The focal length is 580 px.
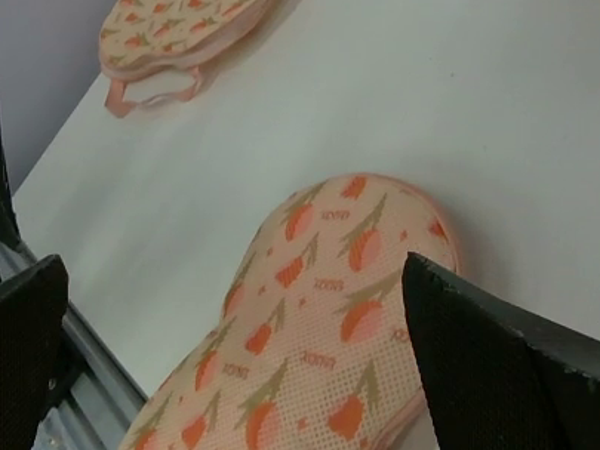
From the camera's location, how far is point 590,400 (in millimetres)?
75

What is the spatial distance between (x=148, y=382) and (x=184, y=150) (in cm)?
24.2

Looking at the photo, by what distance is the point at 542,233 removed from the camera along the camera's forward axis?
360 millimetres

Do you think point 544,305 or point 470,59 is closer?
point 544,305

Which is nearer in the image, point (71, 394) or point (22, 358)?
point (22, 358)

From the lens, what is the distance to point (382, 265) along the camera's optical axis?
1.161 feet

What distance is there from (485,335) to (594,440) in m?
0.031

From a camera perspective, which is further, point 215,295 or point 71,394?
point 71,394

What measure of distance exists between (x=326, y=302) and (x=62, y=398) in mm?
314

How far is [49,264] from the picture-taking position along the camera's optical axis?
13.4 cm

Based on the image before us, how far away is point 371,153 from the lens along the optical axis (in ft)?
1.505

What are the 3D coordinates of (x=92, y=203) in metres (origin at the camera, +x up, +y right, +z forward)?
(0.025, -0.243, 0.658)

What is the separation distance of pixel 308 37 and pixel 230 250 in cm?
23.0

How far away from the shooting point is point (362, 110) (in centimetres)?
48.5

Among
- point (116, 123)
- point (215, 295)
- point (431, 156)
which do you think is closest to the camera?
point (431, 156)

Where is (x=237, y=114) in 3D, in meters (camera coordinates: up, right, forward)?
(0.111, -0.063, 0.576)

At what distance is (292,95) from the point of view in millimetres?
542

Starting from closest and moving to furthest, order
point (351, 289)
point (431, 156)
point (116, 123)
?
point (351, 289), point (431, 156), point (116, 123)

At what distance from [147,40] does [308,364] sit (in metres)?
0.506

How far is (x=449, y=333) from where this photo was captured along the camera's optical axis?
0.121 metres

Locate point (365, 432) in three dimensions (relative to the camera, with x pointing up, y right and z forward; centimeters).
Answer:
(-11.0, 3.4, 32.0)

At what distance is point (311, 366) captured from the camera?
345mm

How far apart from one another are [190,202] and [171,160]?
7.5 cm
